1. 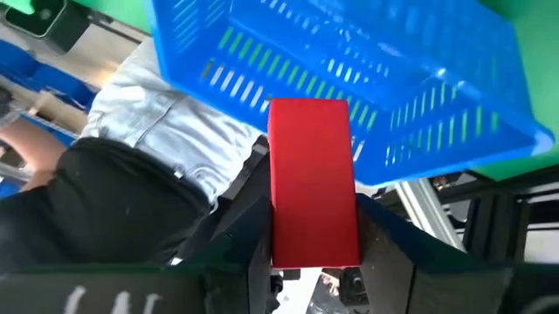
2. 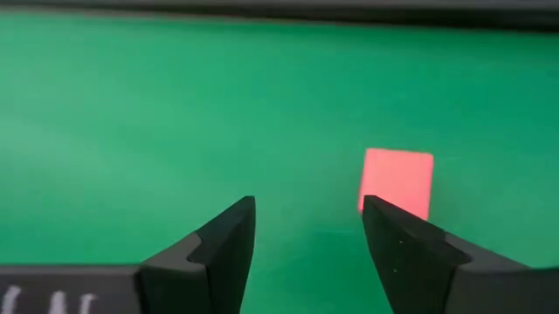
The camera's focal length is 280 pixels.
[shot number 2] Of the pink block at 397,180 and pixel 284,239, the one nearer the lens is the pink block at 397,180.
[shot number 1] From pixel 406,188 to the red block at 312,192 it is 16.2cm.
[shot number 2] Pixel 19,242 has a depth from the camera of 24.1cm.
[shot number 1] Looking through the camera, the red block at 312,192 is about 9.4cm away.
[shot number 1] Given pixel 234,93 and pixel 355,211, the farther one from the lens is pixel 234,93.
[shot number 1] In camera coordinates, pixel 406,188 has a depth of 22.7cm.
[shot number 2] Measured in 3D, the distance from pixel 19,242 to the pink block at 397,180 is 30.7cm.
